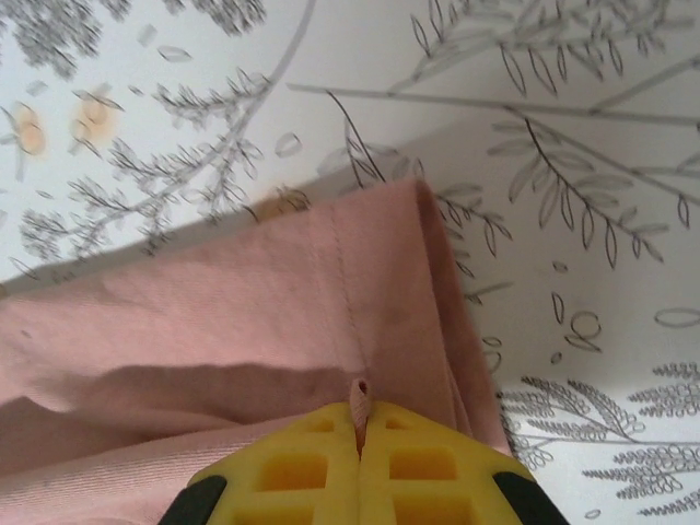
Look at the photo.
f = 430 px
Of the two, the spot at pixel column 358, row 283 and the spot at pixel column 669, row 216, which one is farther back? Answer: spot at pixel column 358, row 283
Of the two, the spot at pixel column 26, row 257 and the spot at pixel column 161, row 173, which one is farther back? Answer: spot at pixel column 26, row 257
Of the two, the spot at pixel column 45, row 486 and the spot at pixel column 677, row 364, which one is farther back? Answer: spot at pixel column 45, row 486
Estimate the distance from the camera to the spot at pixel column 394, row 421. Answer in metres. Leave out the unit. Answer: 0.082
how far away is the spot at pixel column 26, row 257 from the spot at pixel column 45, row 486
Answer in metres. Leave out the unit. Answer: 0.077
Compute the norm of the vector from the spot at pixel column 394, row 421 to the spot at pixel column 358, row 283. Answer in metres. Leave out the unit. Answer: 0.034
